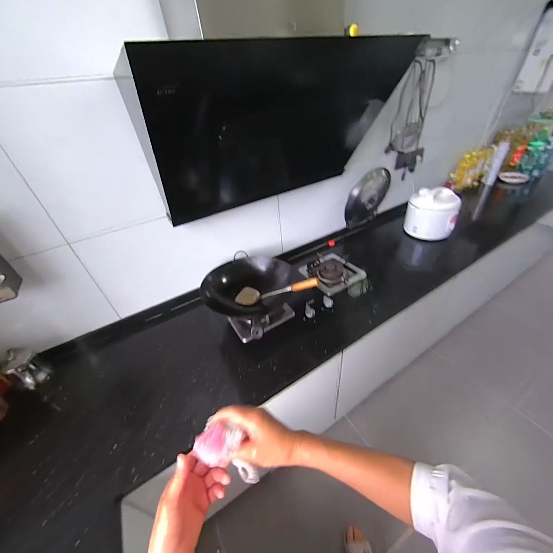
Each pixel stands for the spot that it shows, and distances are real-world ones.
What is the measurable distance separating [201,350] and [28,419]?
593 millimetres

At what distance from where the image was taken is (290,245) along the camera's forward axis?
1320 millimetres

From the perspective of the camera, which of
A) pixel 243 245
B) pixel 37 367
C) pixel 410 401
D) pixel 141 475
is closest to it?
pixel 141 475

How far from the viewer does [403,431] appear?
1.495 m

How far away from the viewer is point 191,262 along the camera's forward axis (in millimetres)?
1156

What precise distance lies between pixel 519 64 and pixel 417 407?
2.531 metres

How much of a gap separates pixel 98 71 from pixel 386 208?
151.0 centimetres

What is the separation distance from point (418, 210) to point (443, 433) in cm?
125.5

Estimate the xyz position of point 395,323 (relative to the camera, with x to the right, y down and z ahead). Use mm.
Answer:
(793, 313, 1612)

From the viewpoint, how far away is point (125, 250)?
94.4 centimetres

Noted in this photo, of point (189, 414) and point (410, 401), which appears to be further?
point (410, 401)

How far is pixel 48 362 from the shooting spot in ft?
2.870

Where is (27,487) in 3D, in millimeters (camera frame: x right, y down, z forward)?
(-648, 550, 632)

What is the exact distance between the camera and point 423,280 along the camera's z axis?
1.558m

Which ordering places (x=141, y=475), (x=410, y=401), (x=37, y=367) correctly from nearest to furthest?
(x=141, y=475) → (x=37, y=367) → (x=410, y=401)

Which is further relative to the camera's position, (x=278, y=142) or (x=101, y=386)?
(x=278, y=142)

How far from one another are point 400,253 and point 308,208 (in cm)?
76.4

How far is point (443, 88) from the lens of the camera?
1.342 metres

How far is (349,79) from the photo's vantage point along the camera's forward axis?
0.852 m

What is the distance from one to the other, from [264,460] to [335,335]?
618mm

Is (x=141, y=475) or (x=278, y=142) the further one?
(x=278, y=142)

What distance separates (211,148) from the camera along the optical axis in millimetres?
961

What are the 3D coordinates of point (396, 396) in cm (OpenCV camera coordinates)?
(77.2, 77.0, 155.5)
